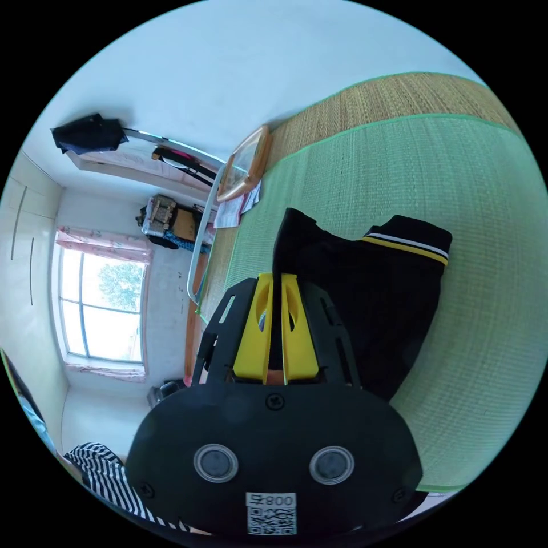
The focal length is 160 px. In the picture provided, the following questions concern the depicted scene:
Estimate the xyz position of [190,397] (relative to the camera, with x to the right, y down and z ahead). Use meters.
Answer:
(-0.031, 0.043, 0.043)

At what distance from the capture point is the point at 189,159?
0.988 m

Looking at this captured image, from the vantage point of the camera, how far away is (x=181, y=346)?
328.0 centimetres

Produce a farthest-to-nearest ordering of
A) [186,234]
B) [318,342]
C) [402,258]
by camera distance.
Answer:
1. [186,234]
2. [402,258]
3. [318,342]

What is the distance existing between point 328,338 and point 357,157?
0.485 meters

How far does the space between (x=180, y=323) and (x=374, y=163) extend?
406.2 centimetres

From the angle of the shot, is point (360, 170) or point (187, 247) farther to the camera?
point (187, 247)

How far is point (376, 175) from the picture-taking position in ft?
0.972

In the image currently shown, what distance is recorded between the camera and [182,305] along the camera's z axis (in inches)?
127.23

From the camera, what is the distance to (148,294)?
9.028 feet

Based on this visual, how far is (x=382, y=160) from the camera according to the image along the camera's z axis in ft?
0.923

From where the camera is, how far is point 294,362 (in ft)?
0.209

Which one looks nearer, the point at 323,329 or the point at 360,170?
the point at 323,329

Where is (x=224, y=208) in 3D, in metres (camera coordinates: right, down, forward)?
(-0.335, -0.440, 0.941)

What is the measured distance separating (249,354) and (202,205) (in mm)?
2829

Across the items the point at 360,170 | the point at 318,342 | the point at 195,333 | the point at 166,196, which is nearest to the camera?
the point at 318,342

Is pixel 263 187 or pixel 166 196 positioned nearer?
pixel 263 187

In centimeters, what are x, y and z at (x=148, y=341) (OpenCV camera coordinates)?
(-290.6, 145.4, 278.7)

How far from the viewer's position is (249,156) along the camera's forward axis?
699mm

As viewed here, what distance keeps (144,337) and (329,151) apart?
168.35 inches

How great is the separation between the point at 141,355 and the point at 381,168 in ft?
15.298

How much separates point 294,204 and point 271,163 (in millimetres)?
346

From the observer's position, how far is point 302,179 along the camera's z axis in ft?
1.592
